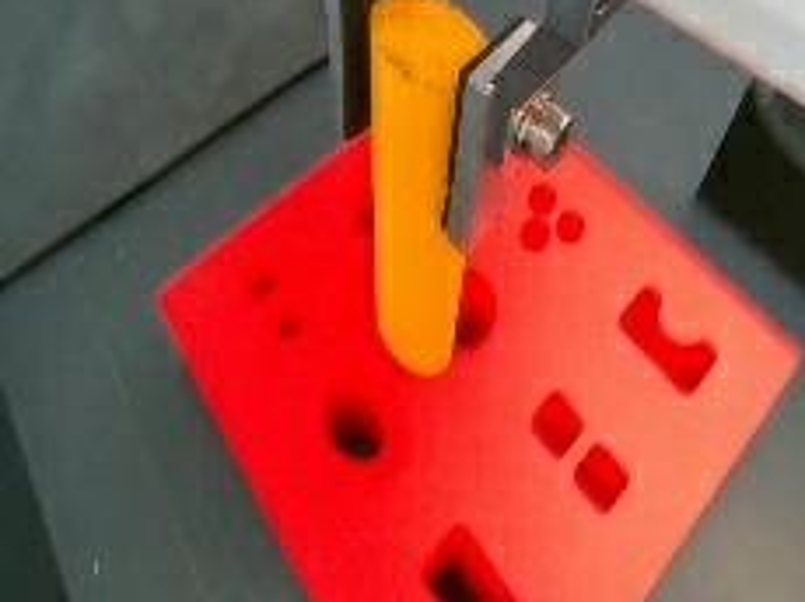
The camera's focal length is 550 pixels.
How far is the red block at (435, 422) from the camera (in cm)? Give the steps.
Real size ≈ 23.0 cm
Opposite edges: (298, 575), (636, 201)
Size in the image = sqrt((636 - 298)^2 + (575 - 201)^2) = 504 px
Depth = focal length * real size / size in the image = 550 * 23.0 / 504 = 25.1 cm
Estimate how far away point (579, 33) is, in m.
0.105
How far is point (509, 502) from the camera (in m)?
0.234
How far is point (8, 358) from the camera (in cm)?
32.8
